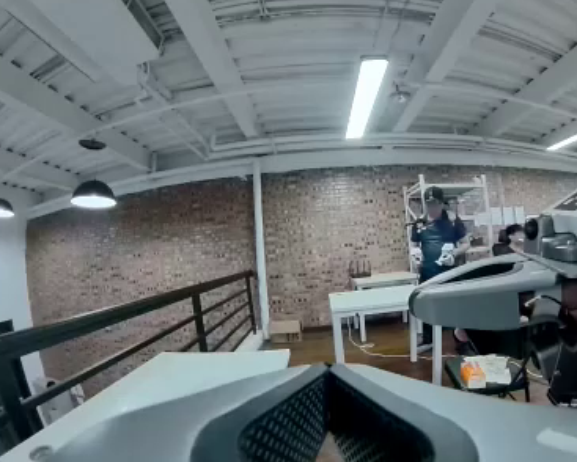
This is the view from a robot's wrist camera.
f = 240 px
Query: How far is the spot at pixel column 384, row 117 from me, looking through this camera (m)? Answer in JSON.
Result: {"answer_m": 3.00}
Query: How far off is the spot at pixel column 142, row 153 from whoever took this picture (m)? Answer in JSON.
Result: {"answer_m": 3.55}
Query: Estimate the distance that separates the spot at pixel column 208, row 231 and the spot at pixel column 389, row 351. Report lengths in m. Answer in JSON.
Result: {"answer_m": 2.93}
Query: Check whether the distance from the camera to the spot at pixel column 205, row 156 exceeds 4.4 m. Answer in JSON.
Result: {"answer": false}
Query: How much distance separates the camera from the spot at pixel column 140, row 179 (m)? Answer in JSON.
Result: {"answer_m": 3.70}
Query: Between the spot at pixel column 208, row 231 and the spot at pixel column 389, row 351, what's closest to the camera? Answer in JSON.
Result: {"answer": "spot at pixel column 389, row 351"}
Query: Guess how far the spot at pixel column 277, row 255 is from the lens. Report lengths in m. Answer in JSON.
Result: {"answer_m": 3.39}
